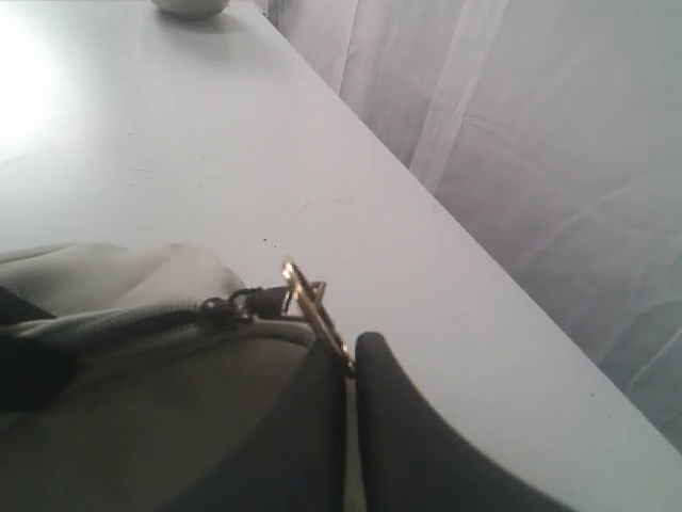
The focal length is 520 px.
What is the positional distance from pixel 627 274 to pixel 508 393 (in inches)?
7.38

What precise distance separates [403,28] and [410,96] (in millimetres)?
90

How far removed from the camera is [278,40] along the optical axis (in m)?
0.838

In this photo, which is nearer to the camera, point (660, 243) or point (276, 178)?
point (660, 243)

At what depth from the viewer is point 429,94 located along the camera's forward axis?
69.7 cm

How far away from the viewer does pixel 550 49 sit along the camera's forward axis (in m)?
0.536

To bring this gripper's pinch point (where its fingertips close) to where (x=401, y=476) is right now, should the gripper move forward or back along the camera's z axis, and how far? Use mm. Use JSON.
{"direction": "back", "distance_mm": 55}

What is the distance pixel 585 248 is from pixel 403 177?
21.1 centimetres

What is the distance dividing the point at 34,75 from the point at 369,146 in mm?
403

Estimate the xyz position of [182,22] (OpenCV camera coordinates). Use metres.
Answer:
(-0.240, -0.322, 0.808)

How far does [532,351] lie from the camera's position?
46.5 cm

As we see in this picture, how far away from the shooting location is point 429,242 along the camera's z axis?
1.793 feet

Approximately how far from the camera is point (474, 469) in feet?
0.219

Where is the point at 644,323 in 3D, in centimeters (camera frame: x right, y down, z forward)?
(29.0, 8.5, 50.6)

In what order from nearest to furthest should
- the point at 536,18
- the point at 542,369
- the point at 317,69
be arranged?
1. the point at 542,369
2. the point at 536,18
3. the point at 317,69

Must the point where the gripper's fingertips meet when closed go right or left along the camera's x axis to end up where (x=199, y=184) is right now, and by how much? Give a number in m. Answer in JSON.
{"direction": "left", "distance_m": 0.145}

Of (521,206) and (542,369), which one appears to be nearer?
(542,369)

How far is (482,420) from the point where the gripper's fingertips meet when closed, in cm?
32.0

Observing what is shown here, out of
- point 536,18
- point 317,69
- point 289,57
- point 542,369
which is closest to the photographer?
point 542,369

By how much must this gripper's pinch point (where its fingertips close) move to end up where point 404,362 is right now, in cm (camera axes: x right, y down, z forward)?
(5.1, 7.0, 30.7)

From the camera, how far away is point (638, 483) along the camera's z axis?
0.391 m

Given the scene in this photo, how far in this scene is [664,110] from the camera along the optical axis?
454 millimetres

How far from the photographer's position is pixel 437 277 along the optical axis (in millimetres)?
509

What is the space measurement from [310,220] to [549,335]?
9.87 inches

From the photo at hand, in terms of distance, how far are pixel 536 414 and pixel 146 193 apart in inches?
15.67

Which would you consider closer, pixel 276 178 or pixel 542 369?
pixel 542 369

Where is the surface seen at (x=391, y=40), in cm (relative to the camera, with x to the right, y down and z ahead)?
(7.3, -27.4, 74.5)
